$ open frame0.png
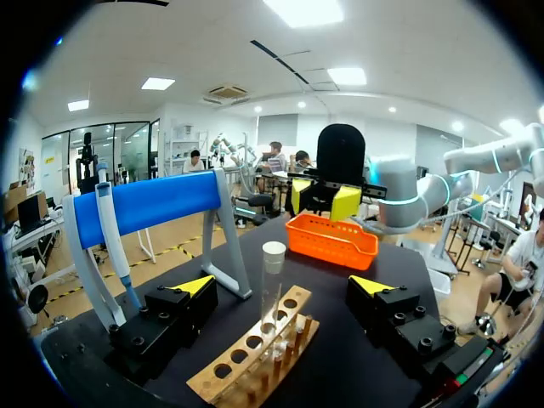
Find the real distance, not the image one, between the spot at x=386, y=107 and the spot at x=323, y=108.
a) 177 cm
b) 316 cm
a
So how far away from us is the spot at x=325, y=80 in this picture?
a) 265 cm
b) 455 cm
a
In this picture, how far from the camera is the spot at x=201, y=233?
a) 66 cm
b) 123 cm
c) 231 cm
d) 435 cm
c
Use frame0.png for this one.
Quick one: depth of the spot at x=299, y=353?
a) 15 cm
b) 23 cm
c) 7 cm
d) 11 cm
b
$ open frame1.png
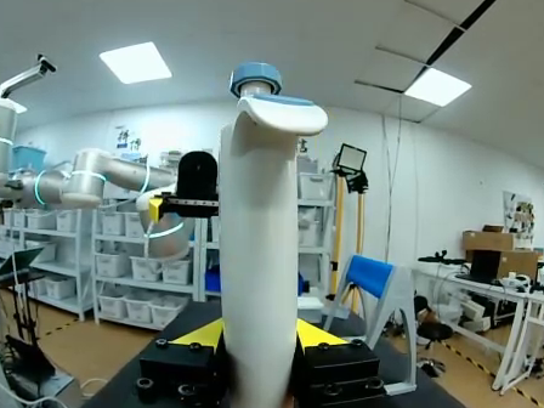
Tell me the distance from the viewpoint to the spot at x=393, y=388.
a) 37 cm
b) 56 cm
a
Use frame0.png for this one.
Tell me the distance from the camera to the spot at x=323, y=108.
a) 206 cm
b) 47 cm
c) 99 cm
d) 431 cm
d
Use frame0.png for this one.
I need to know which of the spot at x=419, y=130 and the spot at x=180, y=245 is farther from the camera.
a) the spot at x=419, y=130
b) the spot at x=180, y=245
a
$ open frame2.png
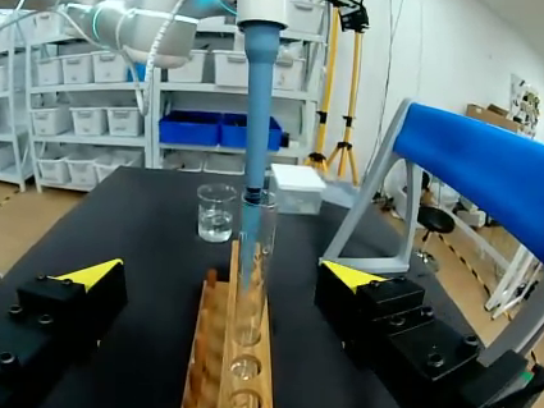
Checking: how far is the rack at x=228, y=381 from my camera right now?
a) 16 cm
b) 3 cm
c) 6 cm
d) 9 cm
a
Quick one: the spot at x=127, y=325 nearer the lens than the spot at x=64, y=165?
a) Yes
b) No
a
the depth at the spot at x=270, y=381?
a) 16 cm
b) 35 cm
a
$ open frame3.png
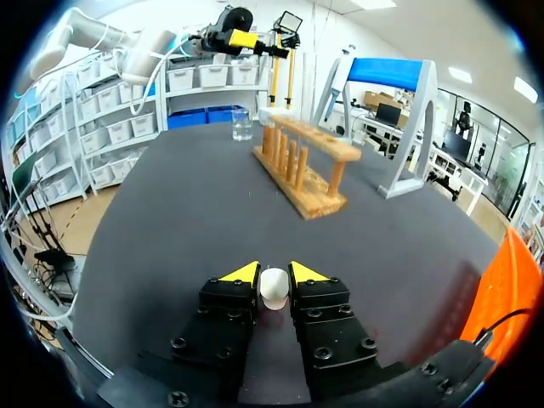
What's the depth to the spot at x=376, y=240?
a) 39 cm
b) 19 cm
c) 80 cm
b
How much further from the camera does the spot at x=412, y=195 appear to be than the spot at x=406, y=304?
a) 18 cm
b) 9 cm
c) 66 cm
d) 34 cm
a
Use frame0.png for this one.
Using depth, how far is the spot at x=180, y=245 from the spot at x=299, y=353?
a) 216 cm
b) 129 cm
a
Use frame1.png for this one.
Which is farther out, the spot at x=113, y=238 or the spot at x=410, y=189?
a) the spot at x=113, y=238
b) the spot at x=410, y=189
b
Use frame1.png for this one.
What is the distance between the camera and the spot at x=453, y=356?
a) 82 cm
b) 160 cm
b
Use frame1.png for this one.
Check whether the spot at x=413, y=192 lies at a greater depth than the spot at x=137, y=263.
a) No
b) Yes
b
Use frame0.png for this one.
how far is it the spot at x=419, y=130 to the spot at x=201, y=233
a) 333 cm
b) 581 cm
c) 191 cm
b
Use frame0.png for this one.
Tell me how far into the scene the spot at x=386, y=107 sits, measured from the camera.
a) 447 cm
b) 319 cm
b
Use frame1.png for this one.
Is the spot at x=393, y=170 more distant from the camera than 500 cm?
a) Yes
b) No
b
